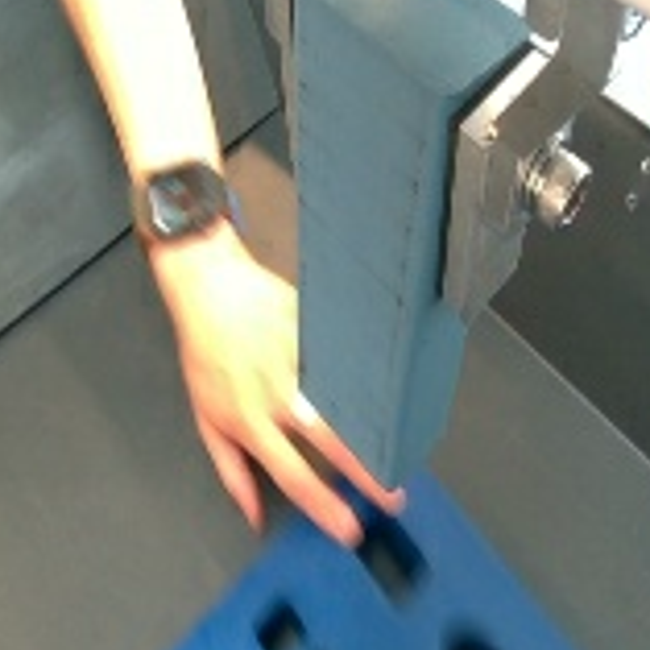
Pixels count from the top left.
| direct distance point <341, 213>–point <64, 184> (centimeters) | 44.9 |
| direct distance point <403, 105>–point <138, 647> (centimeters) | 36.3 |
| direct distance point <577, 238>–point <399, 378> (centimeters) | 32.2 |
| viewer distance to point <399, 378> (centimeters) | 14.8 |
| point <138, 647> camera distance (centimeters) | 40.0 |
